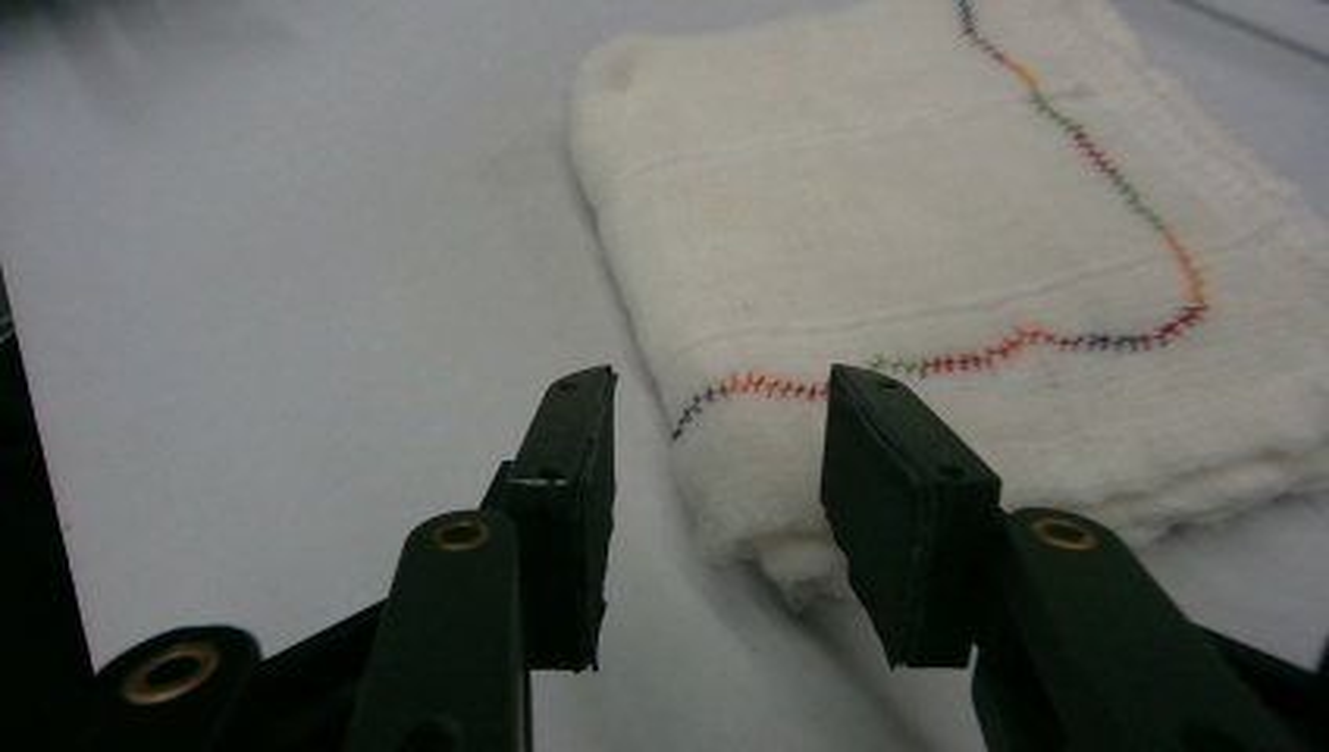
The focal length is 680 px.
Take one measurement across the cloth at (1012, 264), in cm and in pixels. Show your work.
Physical size ≈ 12.7 cm
Edge pixels: (637, 333), (1309, 211)
Size in pixels = √((1309 - 637)² + (333 - 211)²) = 683 px
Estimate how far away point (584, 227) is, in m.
0.18
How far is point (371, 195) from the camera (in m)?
0.19
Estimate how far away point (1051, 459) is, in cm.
10.2
